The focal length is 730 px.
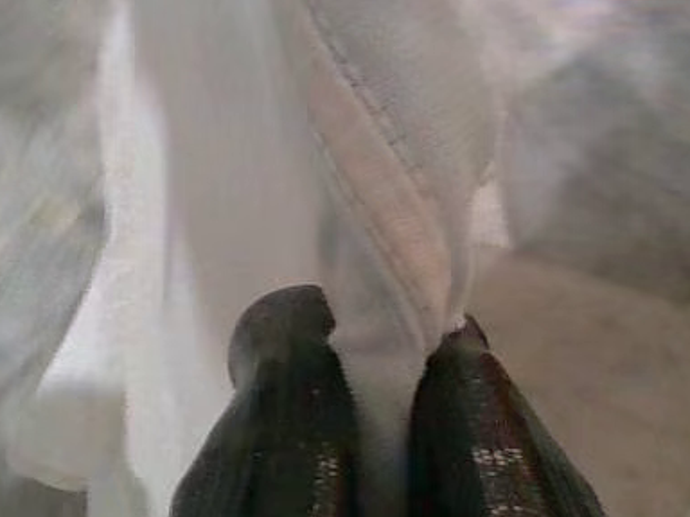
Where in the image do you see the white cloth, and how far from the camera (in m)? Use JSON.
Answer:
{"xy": [389, 144], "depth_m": 0.074}

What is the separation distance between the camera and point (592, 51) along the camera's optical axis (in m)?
0.910

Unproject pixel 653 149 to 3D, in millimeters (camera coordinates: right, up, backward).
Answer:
(358, 126, -873)

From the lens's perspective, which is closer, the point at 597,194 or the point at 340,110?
the point at 340,110

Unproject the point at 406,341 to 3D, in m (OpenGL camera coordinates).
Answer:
(0.006, -0.008, -0.070)

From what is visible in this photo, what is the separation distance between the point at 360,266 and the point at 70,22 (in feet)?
3.052

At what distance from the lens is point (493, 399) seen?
0.066 metres

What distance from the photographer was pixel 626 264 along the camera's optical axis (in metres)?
0.829

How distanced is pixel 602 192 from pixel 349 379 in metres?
0.840

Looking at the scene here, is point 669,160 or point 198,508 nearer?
point 198,508

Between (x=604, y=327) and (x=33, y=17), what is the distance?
769 millimetres

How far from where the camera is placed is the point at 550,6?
0.931 meters

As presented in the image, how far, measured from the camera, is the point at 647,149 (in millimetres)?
873

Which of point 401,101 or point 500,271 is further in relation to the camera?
point 500,271

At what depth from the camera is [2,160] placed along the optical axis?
806 mm

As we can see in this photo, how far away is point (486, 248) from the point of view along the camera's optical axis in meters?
0.816

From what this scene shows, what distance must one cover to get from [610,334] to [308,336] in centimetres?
79.0

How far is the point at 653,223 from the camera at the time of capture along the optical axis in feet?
2.779
